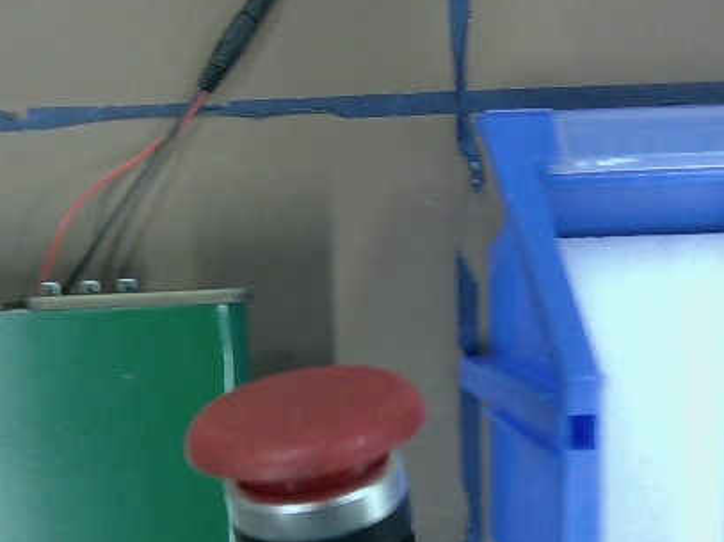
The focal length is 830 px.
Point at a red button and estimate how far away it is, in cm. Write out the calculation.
Position in the image: (301, 432)
Opposite edges: (189, 460), (423, 408)
Apparent span = sqrt((423 - 189)^2 + (460 - 408)^2) = 240 px
Real span ≈ 4.2 cm
Depth = focal length * real span / apparent span = 830 * 4.2 / 240 = 14.5 cm
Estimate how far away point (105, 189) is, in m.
0.372
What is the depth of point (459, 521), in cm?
38.2
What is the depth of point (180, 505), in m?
0.311
